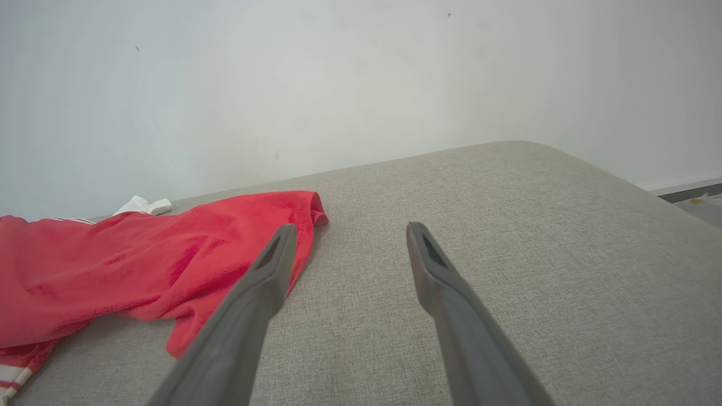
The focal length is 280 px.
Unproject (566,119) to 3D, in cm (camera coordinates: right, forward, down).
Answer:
(45.5, 60.1, -23.9)

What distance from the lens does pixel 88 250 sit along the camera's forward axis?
11.61 inches

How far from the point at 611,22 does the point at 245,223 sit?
0.765 metres

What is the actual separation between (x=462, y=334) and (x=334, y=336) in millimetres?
142

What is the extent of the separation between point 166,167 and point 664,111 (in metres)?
1.137

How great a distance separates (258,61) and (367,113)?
0.753ft

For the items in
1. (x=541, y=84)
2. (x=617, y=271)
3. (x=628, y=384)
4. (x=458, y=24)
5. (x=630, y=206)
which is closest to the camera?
(x=628, y=384)

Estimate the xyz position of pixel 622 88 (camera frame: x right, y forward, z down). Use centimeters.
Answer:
(56.4, 57.1, -30.0)

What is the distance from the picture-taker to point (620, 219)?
0.250 metres

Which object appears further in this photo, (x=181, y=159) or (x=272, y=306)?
(x=181, y=159)

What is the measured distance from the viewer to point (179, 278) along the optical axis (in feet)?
0.668

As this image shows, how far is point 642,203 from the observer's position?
267 mm

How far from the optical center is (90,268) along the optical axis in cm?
23.0

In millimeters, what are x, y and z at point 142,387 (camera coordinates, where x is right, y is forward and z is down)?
(-150, 181, 110)

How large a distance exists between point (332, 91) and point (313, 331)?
0.492 meters

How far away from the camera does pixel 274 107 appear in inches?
21.80

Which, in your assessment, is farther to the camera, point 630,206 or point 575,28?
point 575,28

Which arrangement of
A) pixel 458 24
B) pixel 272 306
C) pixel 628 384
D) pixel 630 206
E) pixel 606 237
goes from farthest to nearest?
pixel 458 24 > pixel 630 206 > pixel 606 237 > pixel 628 384 > pixel 272 306

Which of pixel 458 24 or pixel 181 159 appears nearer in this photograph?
pixel 458 24

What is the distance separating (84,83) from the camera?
501 millimetres

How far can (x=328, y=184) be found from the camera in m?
0.401

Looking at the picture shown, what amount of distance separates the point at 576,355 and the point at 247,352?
18.8 cm

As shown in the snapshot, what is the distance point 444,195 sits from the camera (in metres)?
0.321
